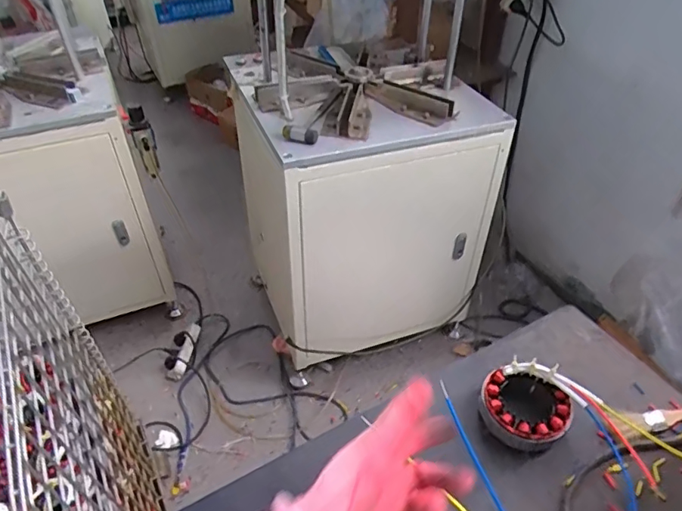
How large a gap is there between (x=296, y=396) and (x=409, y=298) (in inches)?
17.12

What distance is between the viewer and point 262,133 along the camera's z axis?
44.40 inches

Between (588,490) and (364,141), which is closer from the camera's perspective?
(588,490)

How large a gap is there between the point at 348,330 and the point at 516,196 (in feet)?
2.701

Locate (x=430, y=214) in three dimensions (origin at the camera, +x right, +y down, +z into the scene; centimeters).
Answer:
(21.9, -10.1, 125.7)

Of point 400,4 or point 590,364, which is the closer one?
point 590,364

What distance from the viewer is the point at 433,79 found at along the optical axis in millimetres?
1275

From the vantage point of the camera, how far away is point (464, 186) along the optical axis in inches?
48.06

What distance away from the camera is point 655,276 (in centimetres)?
120.1

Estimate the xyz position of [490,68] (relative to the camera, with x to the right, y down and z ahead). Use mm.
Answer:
(497, -623, 1710)

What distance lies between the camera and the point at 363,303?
4.496ft

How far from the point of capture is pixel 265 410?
1435 mm

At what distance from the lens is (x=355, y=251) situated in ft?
4.123

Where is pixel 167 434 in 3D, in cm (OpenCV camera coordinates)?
(-46.9, 48.3, 138.7)

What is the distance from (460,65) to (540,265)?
29.71 inches

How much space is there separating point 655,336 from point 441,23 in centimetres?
92.7

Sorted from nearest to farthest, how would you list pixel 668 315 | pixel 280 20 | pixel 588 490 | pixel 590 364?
pixel 588 490 → pixel 590 364 → pixel 280 20 → pixel 668 315

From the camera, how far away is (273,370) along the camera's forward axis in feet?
5.056

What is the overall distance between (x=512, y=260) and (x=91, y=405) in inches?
54.12

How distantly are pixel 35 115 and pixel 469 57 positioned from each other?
1.165 metres

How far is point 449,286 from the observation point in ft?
4.654

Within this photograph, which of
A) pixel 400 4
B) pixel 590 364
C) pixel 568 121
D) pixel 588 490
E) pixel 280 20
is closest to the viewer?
pixel 588 490

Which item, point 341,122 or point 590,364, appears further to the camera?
point 341,122
